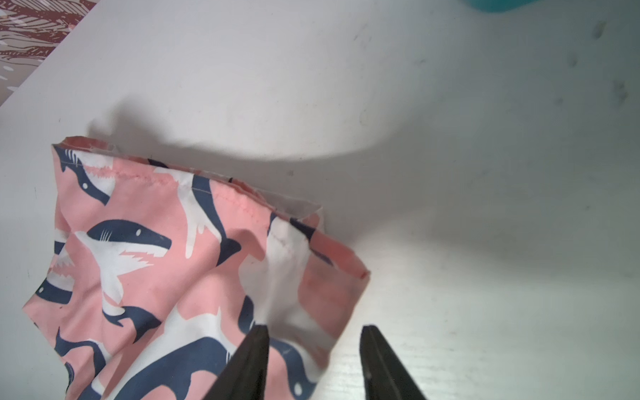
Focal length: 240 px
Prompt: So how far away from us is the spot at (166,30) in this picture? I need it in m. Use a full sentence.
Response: From where the picture was taken, the spot at (166,30) is about 0.203 m away.

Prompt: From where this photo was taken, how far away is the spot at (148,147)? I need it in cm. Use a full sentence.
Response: In camera coordinates, the spot at (148,147) has a depth of 21.5 cm.

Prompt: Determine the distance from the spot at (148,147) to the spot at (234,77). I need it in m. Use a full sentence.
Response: Measured in 3D, the distance from the spot at (148,147) to the spot at (234,77) is 0.110 m.

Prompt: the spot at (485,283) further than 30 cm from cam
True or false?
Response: false

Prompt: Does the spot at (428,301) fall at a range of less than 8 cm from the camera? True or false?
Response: false

